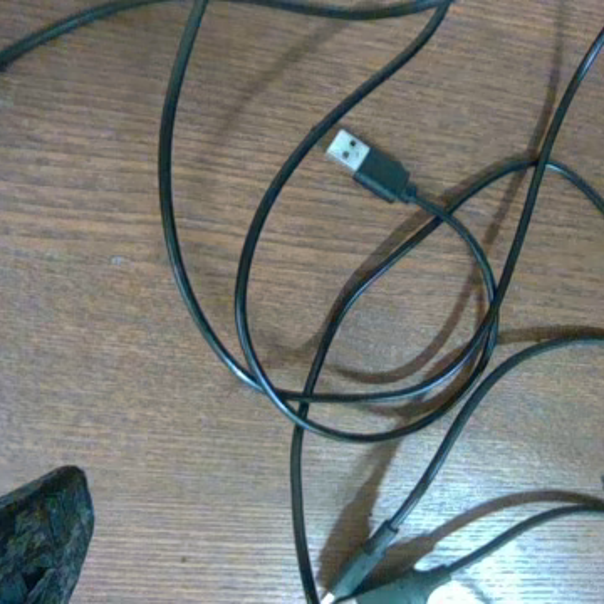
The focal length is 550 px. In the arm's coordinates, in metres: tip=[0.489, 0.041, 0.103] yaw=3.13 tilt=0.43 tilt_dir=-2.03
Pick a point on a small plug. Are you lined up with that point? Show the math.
Small plug: pixel (383, 175)
Spot straight below the gripper: (302, 380)
Gap right in the picture ~ 0.028 m
Gap up in the picture ~ 0.074 m
Picture right, in the arm's axes = (cos(yaw), sin(yaw)) = (cos(3.13), sin(3.13)) = (-1.000, 0.012)
Picture up, in the arm's axes = (-sin(yaw), cos(yaw)) = (-0.012, -1.000)
Move = gap right * picture right + gap up * picture up = 0.028 * (-1.000, 0.012) + 0.074 * (-0.012, -1.000) = (-0.029, -0.074) m
Target = tip + move = (0.489, 0.041) + (-0.029, -0.074) = (0.460, -0.033) m
Distance to move = sqrt((-0.029)**2 + (-0.074)**2) = 0.079 m
Lined up (within 0.02 m)? 0.079 >= 0.02, so no
